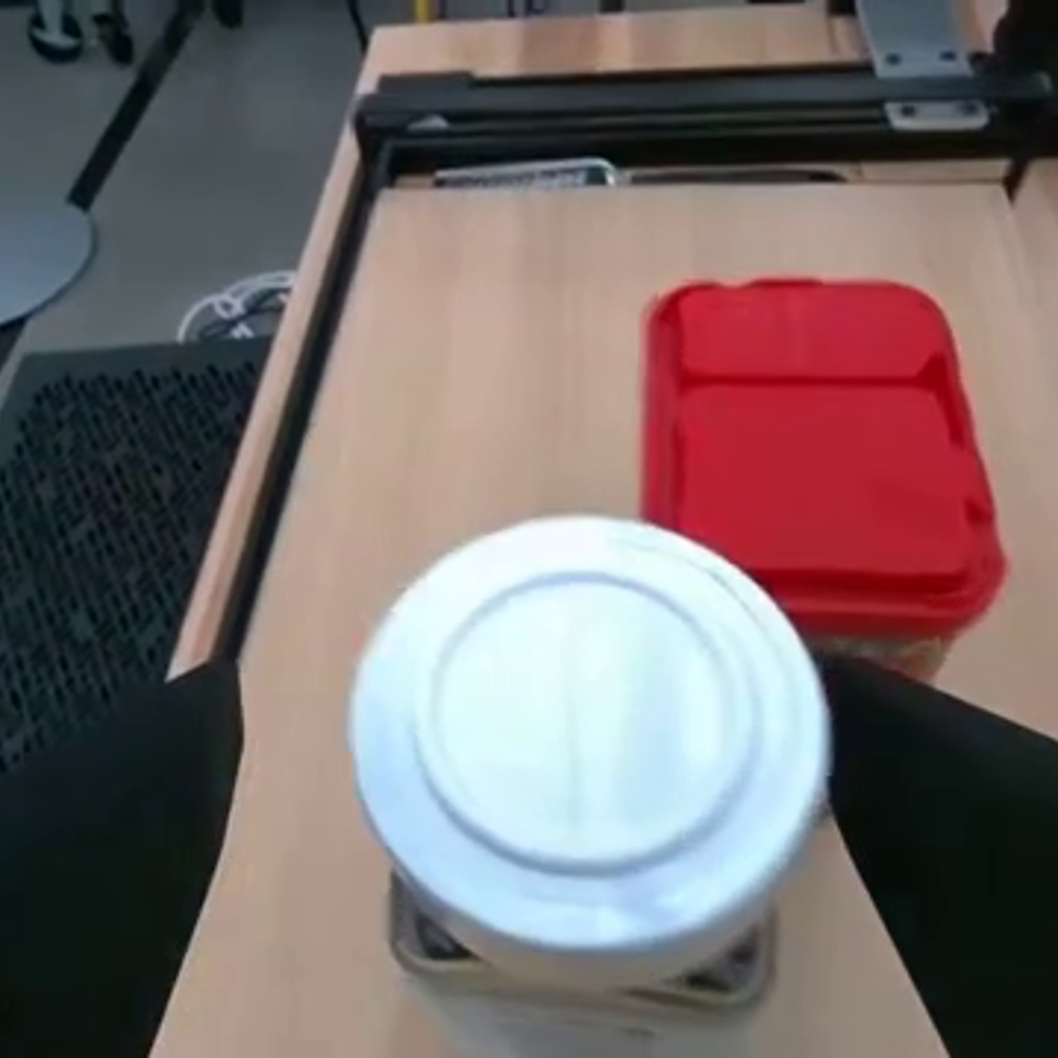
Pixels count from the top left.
- What depth would a depth sensor at the camera report for the red lid? No need to be exact. Tell me briefly.
- 13 cm from the camera.
- Would you mind estimating how wide the red lid is? No need to be exact. Tell me briefly.
- Something like 5 cm.
